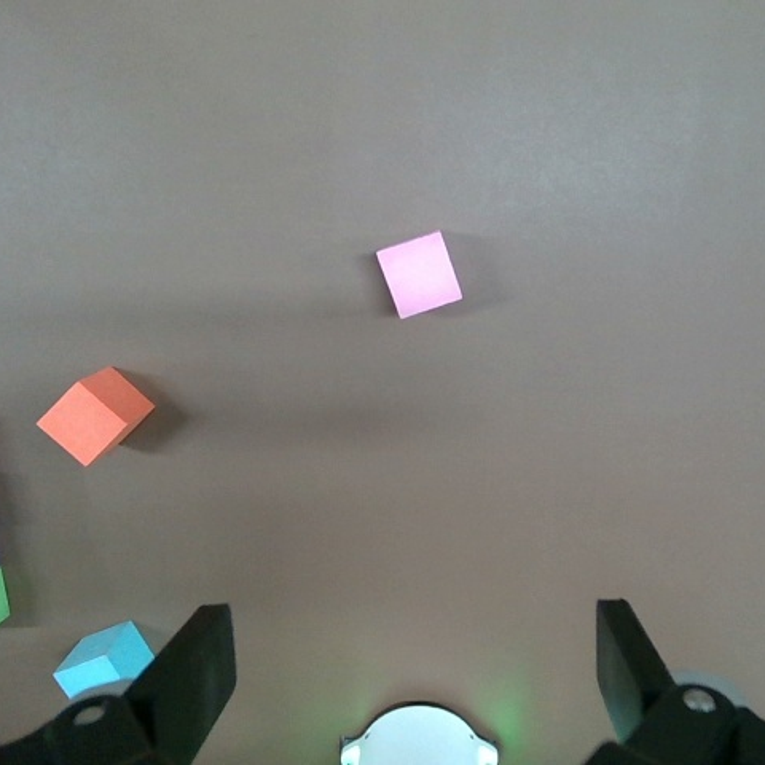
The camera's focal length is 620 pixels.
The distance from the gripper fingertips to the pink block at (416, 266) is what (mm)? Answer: 413 mm.
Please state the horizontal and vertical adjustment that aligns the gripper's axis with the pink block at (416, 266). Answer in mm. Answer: Left: 22 mm and up: 119 mm.
